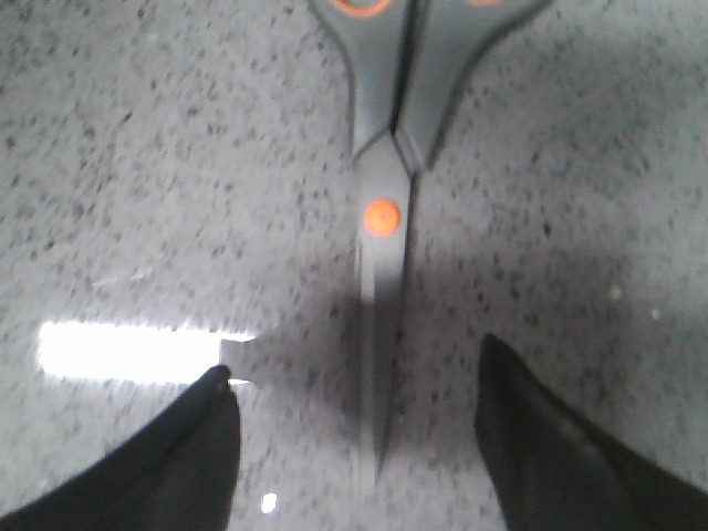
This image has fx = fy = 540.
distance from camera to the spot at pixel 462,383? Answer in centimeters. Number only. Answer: 16.4
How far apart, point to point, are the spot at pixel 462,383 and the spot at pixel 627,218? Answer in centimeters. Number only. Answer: 6.9
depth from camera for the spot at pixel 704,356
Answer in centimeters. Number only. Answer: 16.2
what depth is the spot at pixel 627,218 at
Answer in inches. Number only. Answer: 6.4
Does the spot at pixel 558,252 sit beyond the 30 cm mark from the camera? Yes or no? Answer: No
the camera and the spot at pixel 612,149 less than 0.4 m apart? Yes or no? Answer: Yes
